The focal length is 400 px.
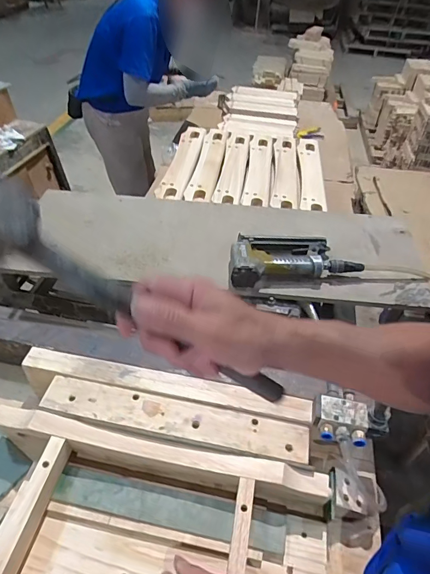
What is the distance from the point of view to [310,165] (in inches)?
50.65

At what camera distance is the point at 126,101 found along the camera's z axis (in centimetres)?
160.5

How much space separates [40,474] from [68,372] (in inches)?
6.14

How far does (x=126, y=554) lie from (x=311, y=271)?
0.520m

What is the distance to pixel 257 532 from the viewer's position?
522 millimetres

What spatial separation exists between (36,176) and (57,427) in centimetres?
193.8

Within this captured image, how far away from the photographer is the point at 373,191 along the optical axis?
118.6 cm

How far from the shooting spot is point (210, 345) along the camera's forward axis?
312mm

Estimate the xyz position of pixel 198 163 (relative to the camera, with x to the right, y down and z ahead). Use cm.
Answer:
(-4.9, -35.9, 115.5)

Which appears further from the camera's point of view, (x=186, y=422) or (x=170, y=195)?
(x=170, y=195)

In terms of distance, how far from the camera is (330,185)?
1.433 m

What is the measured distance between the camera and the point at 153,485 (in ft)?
1.844

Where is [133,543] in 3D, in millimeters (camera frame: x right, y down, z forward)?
(-106, 333, 515)

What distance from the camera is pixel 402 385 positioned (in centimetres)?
38.6

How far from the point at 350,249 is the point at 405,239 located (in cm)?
13.5

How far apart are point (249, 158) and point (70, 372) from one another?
863 millimetres

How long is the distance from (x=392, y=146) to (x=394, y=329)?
7.935 feet

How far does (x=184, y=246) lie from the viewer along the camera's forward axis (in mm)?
825

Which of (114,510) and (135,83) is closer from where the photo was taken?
(114,510)

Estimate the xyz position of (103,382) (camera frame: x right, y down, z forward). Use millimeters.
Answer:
(-174, 148, 616)

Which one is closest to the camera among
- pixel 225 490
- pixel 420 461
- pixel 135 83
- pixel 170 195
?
pixel 225 490

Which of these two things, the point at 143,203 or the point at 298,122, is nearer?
the point at 143,203

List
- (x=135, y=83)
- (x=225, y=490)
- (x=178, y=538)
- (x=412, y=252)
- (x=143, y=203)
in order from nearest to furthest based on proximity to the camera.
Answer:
(x=178, y=538) → (x=225, y=490) → (x=412, y=252) → (x=143, y=203) → (x=135, y=83)
